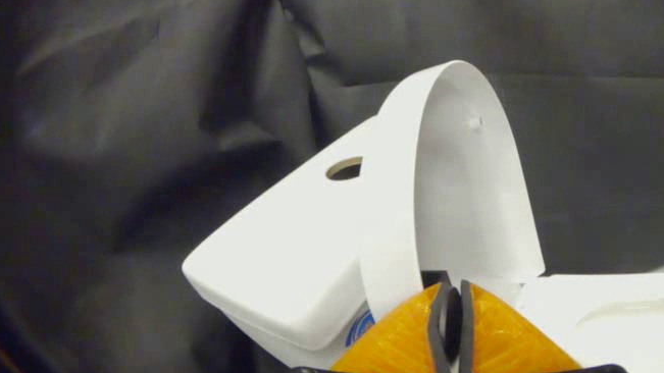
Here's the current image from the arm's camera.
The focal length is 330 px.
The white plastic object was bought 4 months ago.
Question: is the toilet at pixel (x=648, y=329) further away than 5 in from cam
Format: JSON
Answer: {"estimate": true}

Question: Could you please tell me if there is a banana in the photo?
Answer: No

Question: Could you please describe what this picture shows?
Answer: A white plastic object resembling a toilet, with an upright curved piece and a box with an oval hole, lies against a wrinkled dark sheet, with orange and black gripper fingers at the bottom edge.

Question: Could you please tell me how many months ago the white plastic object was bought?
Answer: 4 months

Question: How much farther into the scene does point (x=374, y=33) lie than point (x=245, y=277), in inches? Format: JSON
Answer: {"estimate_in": 12.9}

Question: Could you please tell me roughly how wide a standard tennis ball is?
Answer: A standard tennis ball is about 6.7 cm across.

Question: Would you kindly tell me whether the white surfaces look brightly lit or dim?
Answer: Brightly lit

